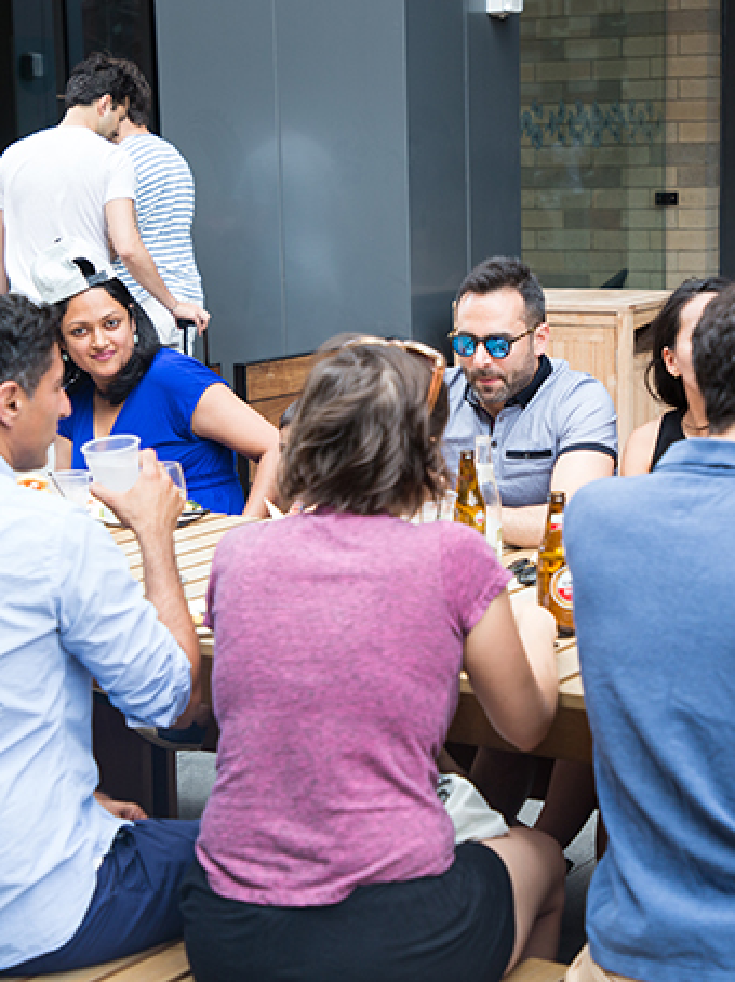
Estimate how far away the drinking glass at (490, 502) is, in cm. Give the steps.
Edges: (481, 434), (498, 555)
Real size ~ 21.1 cm
Apparent size = sqrt((498 - 481)**2 + (555 - 434)**2) = 122 px
Focal length ~ 1440 px
Distance from the camera = focal length * real size / apparent size = 1440 * 21.1 / 122 = 249.0 cm
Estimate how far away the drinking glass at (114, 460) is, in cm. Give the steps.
Edges: (81, 451), (139, 451)
Real size ~ 9.9 cm
Apparent size = 139 - 81 = 58 px
Distance from the camera = focal length * real size / apparent size = 1440 * 9.9 / 58 = 245.8 cm
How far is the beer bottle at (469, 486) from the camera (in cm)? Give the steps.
Edges: (469, 449), (469, 526)
Real size ~ 14.2 cm
Apparent size = 526 - 449 = 77 px
Distance from the camera = focal length * real size / apparent size = 1440 * 14.2 / 77 = 265.6 cm
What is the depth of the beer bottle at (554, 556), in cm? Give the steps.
Edges: (552, 491), (561, 637)
Real size ~ 23.6 cm
Apparent size = sqrt((561 - 552)**2 + (637 - 491)**2) = 146 px
Distance from the camera = focal length * real size / apparent size = 1440 * 23.6 / 146 = 232.8 cm
